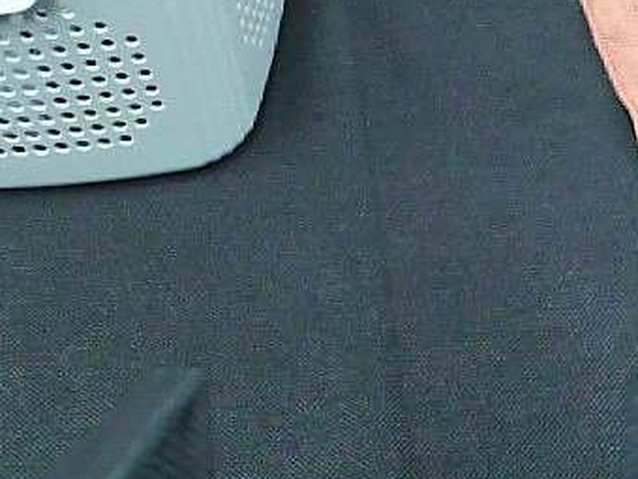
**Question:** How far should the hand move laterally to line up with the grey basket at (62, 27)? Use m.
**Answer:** left: 0.137

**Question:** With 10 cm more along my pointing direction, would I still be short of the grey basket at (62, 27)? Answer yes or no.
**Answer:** yes

